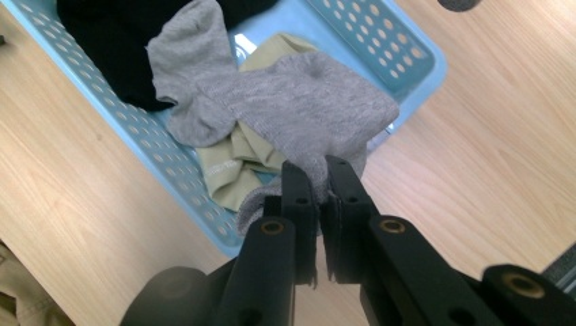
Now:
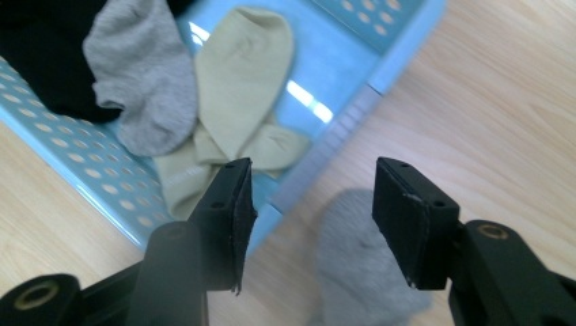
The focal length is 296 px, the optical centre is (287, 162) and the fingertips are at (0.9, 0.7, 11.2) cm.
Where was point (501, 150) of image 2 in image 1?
[471, 180]
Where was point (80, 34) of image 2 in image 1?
[145, 34]
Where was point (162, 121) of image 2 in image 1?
[207, 119]
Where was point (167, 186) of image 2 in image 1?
[209, 174]
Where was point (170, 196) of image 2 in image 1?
[211, 182]
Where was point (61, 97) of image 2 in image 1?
[129, 89]
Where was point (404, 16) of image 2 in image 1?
[416, 74]
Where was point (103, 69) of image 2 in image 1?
[161, 67]
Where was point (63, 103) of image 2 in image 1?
[130, 95]
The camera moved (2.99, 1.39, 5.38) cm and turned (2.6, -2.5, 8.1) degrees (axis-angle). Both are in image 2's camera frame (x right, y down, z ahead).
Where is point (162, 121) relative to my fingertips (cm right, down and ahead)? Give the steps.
In image 1: (207, 119)
Lens distortion: small
Corrected for the turn = (207, 119) rotated by (-2.6, 2.5, -8.1) degrees = (217, 144)
Disparity in x = 217 − 162 = 55 px
Pixels from centre = 217 − 287 = -70 px
Depth = (focal length × move right − pixels from centre × move ahead) / disparity = (296 × 2.99 − (-70) × 5.38) / 55 = (885.04 − (-376.6)) / 55 = 1261.64 / 55 = 22.9 cm
Right of the camera = (x − centre x) × depth / focal length = (162 − 287) × 22.9 / 296 = -9.7 cm
Down from the camera = (y − centre y) × depth / focal length = (121 − 162) × 22.9 / 296 = -3.2 cm
From the fingertips = (right, down, depth) − fingertips = (-9.7, -3.2, 22.9) − (0.9, 0.7, 11.2) = (-10.6, -3.9, 11.7) cm
Between the fingers? no
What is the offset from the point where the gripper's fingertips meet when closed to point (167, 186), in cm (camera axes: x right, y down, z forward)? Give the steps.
In image 1: (209, 174)
Lens distortion: small
Corrected for the turn = (209, 174) rotated by (-2.6, 2.5, -8.1) degrees = (226, 197)
Disparity in x = 226 − 167 = 59 px
Pixels from centre = 226 − 287 = -61 px
Depth = (focal length × move right − pixels from centre × move ahead) / disparity = (296 × 2.99 − (-61) × 5.38) / 59 = (885.04 − (-328.18)) / 59 = 1213.22 / 59 = 20.6 cm
Right of the camera = (x − centre x) × depth / focal length = (167 − 287) × 20.6 / 296 = -8.4 cm
Down from the camera = (y − centre y) × depth / focal length = (186 − 162) × 20.6 / 296 = 1.7 cm
From the fingertips = (right, down, depth) − fingertips = (-8.4, 1.7, 20.6) − (0.9, 0.7, 11.2) = (-9.3, 1.0, 9.4) cm
Between the fingers? no
